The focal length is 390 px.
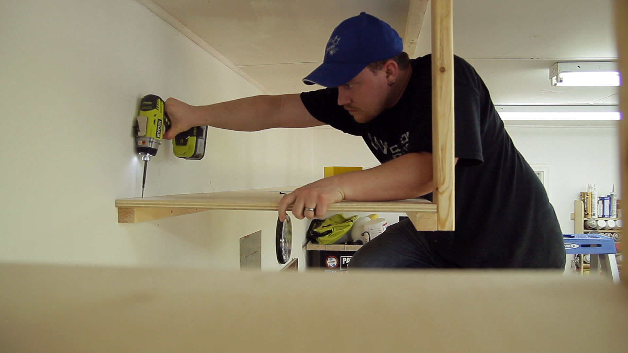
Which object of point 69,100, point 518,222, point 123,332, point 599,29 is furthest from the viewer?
point 599,29

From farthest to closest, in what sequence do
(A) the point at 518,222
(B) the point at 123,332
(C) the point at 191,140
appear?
1. (C) the point at 191,140
2. (A) the point at 518,222
3. (B) the point at 123,332

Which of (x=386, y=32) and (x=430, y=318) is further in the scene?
(x=386, y=32)

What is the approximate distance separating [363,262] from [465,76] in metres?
0.64

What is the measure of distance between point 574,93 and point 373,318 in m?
3.29

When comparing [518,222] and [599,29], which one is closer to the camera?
[518,222]

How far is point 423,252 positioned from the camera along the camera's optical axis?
1.26 m

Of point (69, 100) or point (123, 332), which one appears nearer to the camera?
point (123, 332)

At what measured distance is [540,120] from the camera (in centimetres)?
428

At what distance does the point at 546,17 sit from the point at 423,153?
0.99 meters

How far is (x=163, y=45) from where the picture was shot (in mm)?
1356

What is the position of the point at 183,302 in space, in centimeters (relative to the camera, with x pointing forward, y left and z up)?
(24, 8, -8)

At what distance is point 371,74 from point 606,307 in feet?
3.13

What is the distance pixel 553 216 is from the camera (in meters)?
1.14

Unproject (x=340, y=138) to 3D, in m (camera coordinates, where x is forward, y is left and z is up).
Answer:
(4.77, -0.32, 0.46)

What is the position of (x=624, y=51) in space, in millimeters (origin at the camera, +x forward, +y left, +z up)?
(234, -186, 75)

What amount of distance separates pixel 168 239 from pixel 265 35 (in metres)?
0.86

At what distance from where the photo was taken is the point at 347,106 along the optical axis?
1.20 m

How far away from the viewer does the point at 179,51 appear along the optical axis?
146 centimetres

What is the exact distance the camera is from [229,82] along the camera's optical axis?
1.96 meters

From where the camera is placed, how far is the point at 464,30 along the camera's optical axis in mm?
1654

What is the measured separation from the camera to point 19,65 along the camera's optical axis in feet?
2.60

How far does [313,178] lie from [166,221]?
3403mm
